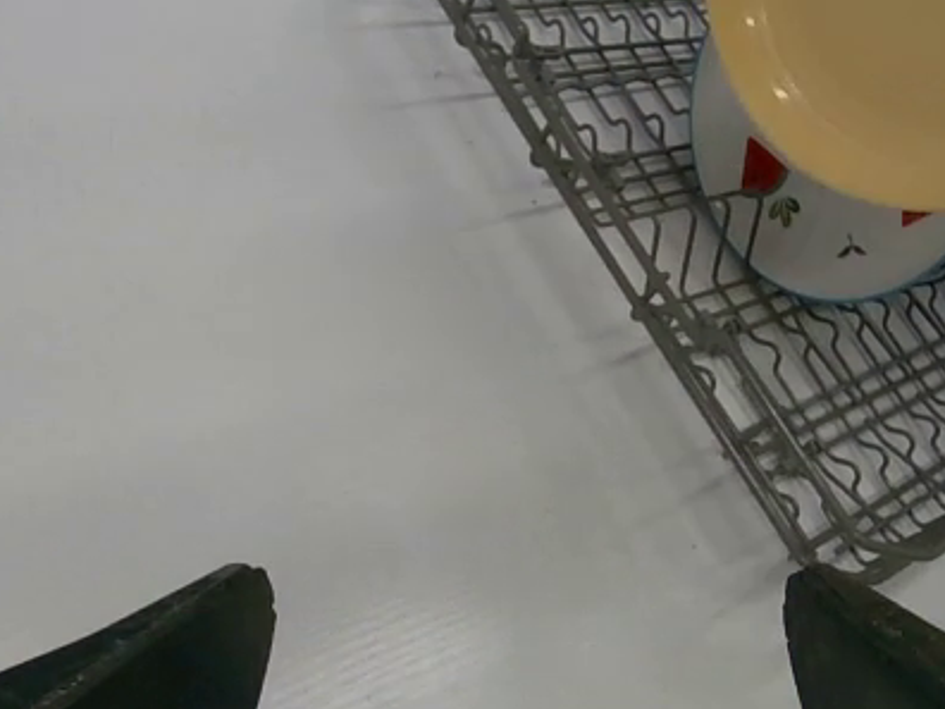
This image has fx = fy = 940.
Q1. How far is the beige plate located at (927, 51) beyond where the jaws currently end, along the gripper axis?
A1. I'd say 26.8 cm.

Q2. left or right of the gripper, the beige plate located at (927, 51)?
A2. Pretty sure it's right.

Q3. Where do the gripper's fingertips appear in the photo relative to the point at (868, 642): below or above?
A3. The gripper's fingertips appear above the point at (868, 642) in the photo.

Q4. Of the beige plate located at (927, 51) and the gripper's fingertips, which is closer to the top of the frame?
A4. The beige plate located at (927, 51) is nearer the top of the frame than the gripper's fingertips.

